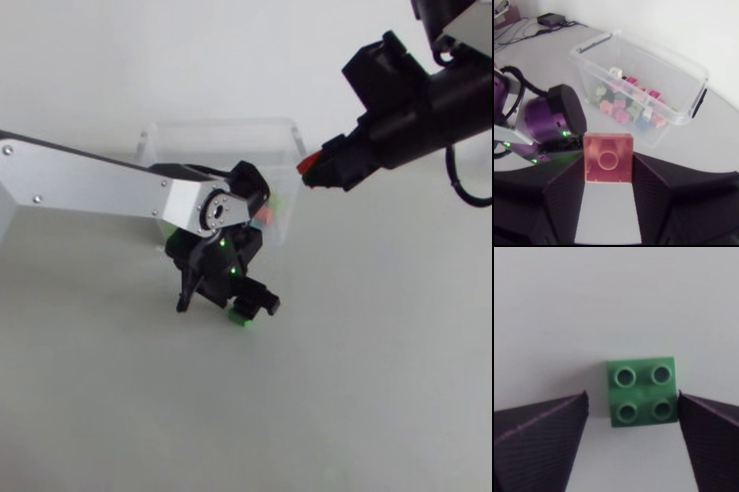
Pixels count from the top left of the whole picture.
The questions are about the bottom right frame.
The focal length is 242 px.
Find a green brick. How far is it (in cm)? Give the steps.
Location: (642, 390)
Opposite edges: (608, 394), (677, 389)
Size in the image = √((677 - 608)² + (394 - 389)²) = 69 px
True size ≈ 2.9 cm
Depth = focal length · true size / size in the image = 242 · 2.9 / 69 = 10.2 cm
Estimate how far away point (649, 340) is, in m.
0.127
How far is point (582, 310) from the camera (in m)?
0.127
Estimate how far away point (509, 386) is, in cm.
12.2
